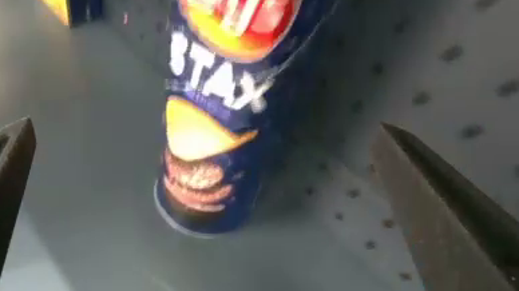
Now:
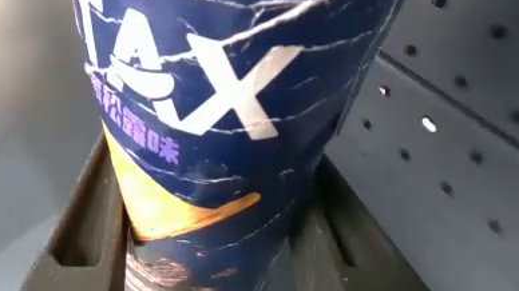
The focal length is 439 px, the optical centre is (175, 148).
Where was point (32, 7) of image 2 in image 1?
[5, 44]
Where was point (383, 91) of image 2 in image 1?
hidden
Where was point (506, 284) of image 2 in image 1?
[351, 253]
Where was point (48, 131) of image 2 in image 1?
hidden
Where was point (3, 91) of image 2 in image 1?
out of view
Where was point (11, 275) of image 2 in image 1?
out of view
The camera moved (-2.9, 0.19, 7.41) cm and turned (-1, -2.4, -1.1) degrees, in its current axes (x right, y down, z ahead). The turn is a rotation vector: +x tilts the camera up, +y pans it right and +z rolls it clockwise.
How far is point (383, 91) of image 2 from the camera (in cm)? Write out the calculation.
In image 1: hidden, so can't triangulate
Estimated depth ≈ 20.9 cm
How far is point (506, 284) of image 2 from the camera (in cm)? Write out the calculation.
In image 1: (351, 253)
Lens distortion: small
Corrected for the turn = (351, 253) rotated by (1, 2.4, 1.1) degrees = (370, 250)
Disparity in x = 370 − 506 = -136 px
Pixels from centre = 370 − 175 = 195 px
Depth = (focal length × move right − pixels from centre × move ahead) / disparity = (439 × (-2.9) − 195 × 7.41) / (-136) = (-1273.1 − 1444.95) / (-136) = -2718.05 / (-136) = 20.0 cm
